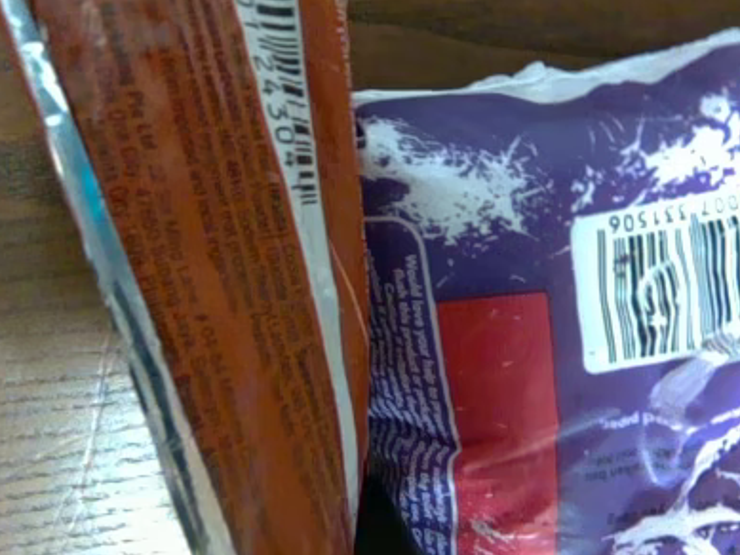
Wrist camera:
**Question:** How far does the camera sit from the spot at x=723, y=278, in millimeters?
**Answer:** 100

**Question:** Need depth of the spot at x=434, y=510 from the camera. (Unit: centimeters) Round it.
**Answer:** 9

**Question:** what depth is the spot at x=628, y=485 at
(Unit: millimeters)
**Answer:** 102

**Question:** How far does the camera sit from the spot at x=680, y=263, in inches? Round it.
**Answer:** 4

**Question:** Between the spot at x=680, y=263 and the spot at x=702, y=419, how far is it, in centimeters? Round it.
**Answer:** 3

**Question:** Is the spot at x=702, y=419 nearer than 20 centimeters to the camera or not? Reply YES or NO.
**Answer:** YES

